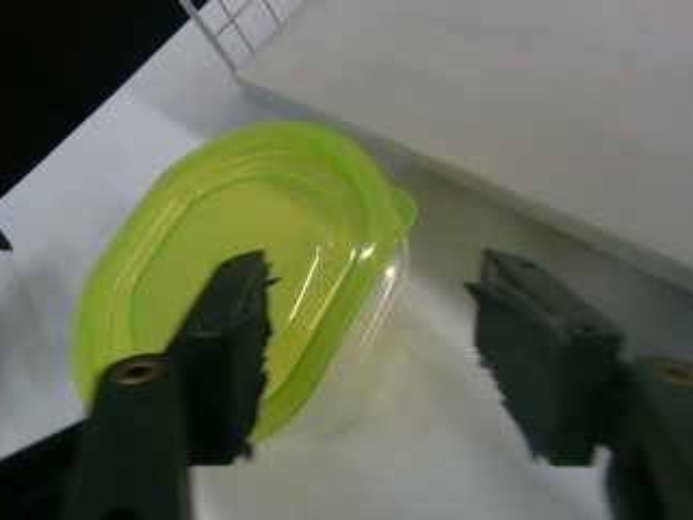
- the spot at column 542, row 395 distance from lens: 0.078 m.
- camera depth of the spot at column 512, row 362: 0.088 m.
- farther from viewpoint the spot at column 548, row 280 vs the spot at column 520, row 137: The spot at column 520, row 137.
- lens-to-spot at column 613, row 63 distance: 0.169 m.
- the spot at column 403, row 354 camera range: 0.164 m.
